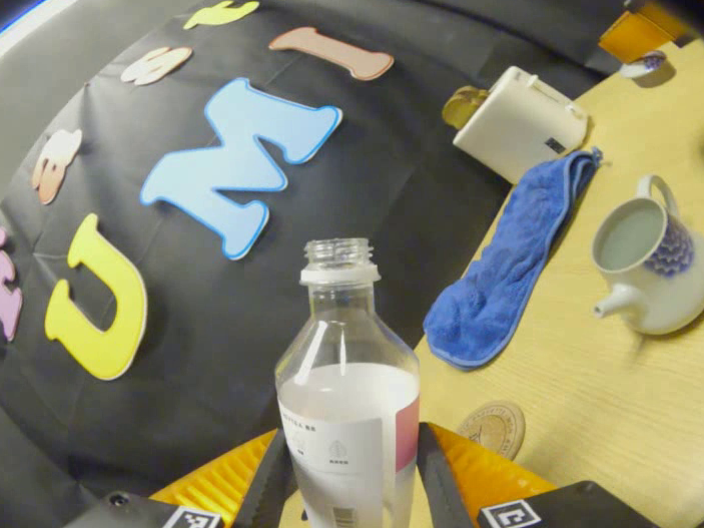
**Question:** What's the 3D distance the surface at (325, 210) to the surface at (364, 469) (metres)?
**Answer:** 0.53 metres

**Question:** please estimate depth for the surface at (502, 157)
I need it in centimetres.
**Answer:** 53 centimetres

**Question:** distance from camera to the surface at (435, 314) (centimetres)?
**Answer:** 45 centimetres

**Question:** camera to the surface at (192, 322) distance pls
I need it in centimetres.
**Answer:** 56 centimetres

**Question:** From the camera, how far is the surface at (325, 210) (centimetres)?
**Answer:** 59 centimetres

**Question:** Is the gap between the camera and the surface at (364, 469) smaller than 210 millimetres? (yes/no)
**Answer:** Yes

